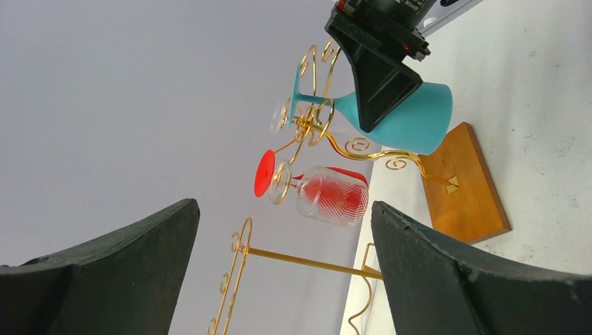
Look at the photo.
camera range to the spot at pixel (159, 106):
25 inches
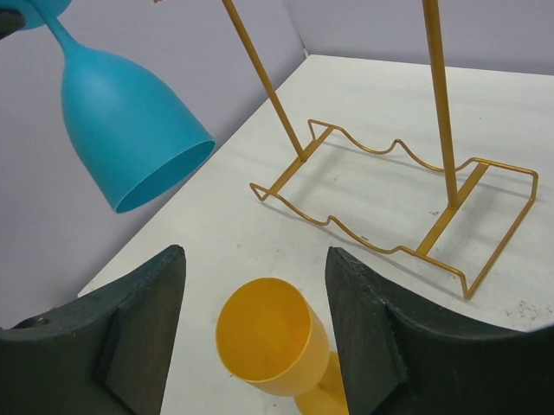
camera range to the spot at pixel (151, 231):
27 inches
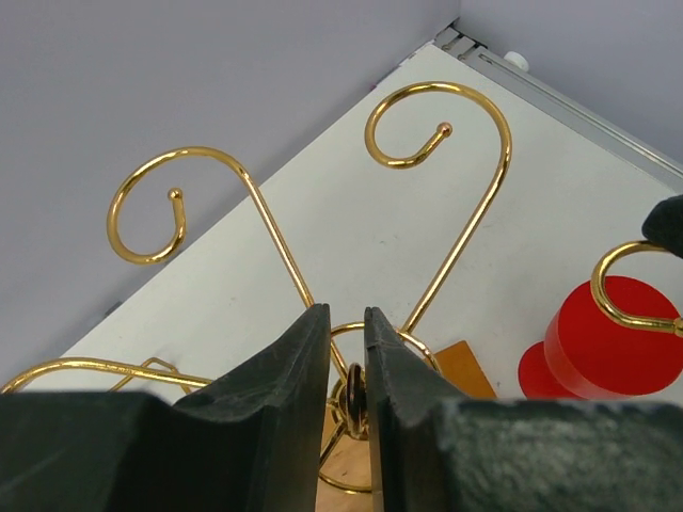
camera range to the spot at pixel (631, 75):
21 inches
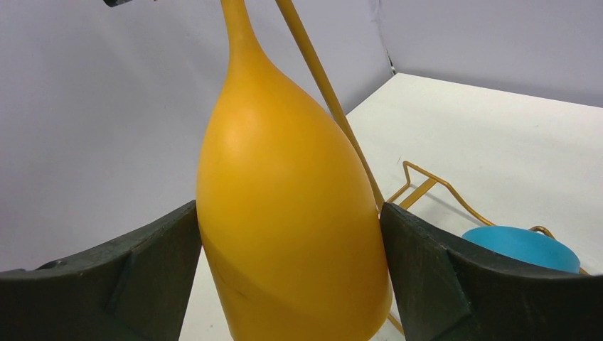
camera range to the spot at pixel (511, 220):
13 inches
